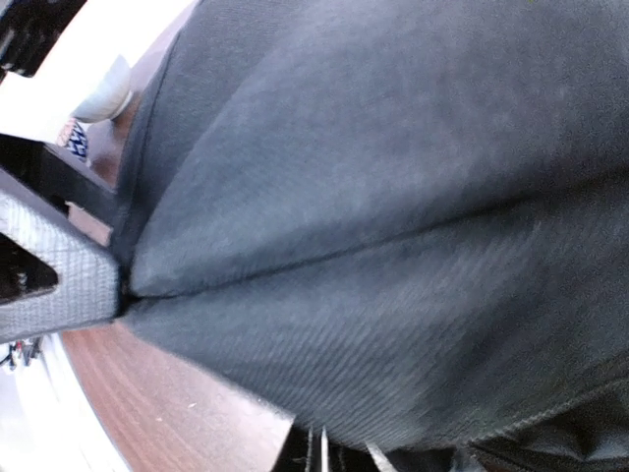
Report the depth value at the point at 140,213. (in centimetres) 9.2
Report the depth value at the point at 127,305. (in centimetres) 6.4
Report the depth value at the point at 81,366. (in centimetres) 23.0
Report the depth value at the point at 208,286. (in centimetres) 5.6
